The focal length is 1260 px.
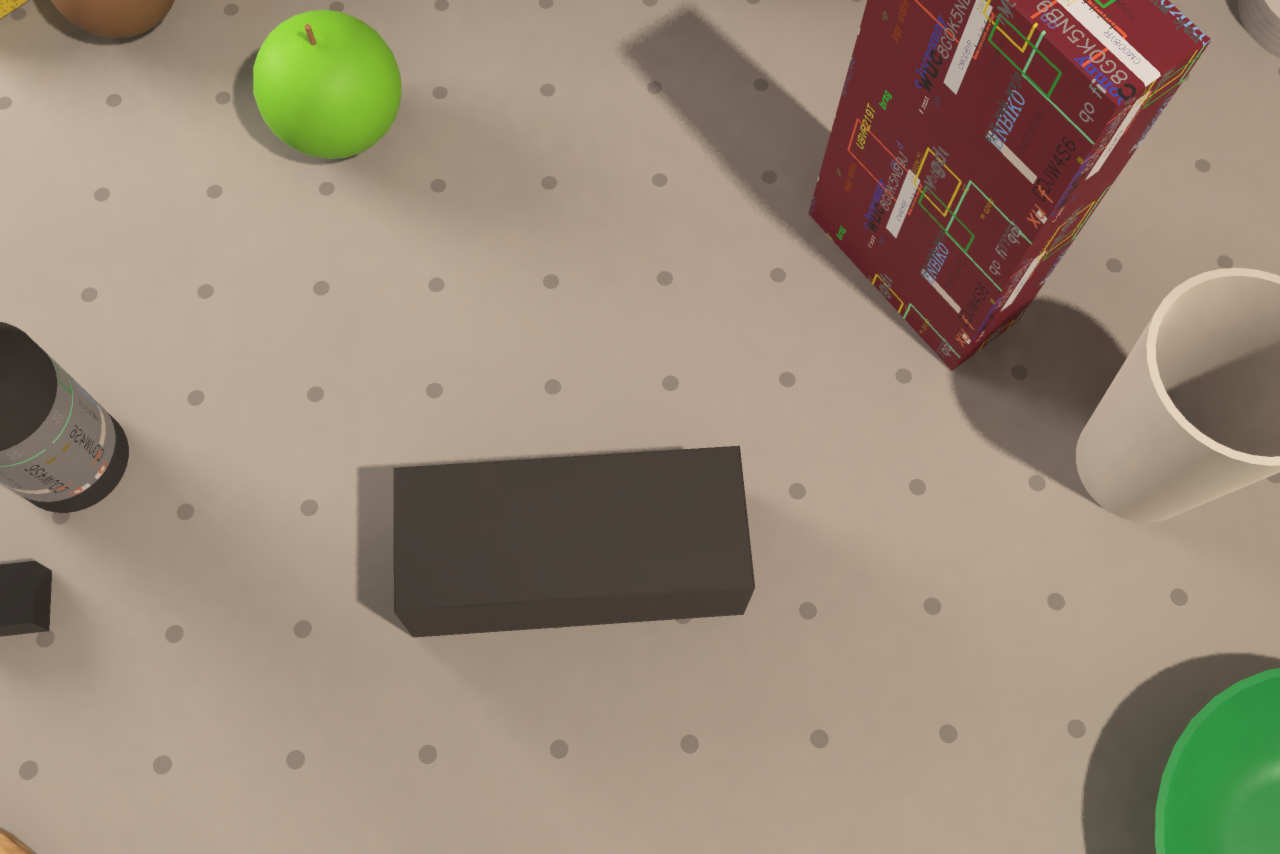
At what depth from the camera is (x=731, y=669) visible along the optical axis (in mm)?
479

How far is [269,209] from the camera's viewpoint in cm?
54.6

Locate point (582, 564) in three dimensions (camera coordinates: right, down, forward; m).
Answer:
(-0.020, 0.049, 0.446)

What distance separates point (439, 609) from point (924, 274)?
0.227 metres

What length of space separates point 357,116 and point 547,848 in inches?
11.75

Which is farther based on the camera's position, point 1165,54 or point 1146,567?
point 1146,567

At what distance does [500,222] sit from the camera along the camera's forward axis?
0.546 meters

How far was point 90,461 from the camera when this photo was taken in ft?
1.558

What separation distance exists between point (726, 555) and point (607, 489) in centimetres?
4.9

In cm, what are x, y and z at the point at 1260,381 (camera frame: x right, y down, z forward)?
(22.8, -1.7, 46.3)

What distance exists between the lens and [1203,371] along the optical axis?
18.93 inches

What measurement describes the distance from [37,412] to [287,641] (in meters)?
0.123

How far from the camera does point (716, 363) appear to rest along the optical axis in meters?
0.524

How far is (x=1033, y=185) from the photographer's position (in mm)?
403

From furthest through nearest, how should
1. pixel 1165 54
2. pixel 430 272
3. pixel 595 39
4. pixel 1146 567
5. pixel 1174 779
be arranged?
pixel 595 39 → pixel 430 272 → pixel 1146 567 → pixel 1174 779 → pixel 1165 54

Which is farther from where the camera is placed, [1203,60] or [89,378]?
[1203,60]

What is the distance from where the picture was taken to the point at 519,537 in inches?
17.66
